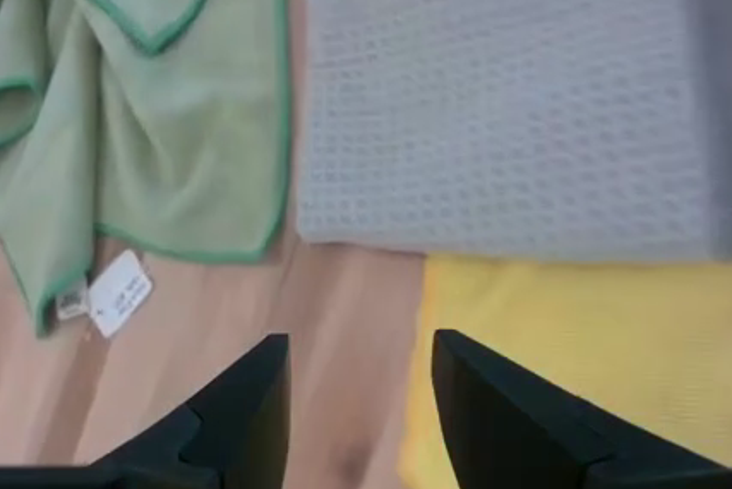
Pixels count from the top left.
If the robot was trying to centre the yellow towel at (703, 347), did its aim overshoot to the right? Answer: no
Would the lime green towel at (124, 136) be cut away before the middle if you cropped the photo bit by bit from its left side? Answer: yes
